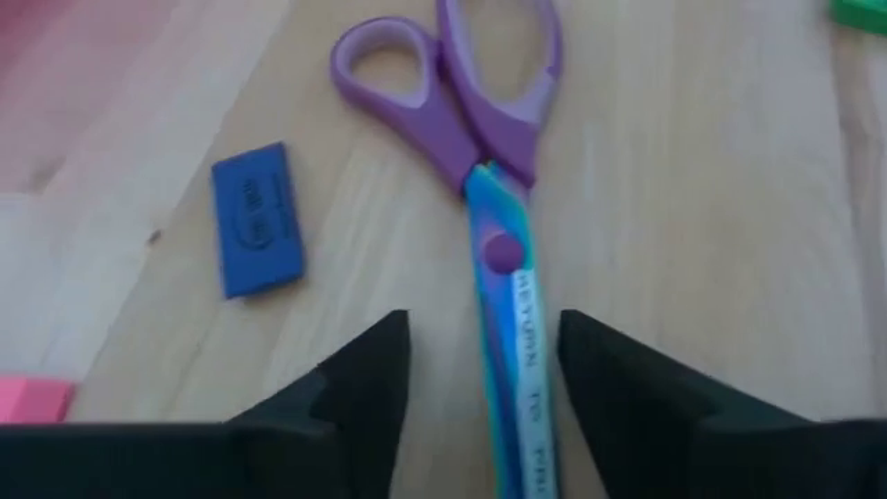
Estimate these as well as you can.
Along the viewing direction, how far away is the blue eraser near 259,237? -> 12.1 centimetres
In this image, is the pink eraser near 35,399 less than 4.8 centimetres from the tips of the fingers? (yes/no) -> no
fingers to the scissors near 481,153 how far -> 5.0 centimetres
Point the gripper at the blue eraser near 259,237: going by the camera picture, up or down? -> up
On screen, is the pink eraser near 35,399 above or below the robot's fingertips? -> below
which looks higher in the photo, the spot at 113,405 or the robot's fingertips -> the robot's fingertips
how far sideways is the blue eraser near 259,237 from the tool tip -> left: 6.1 centimetres
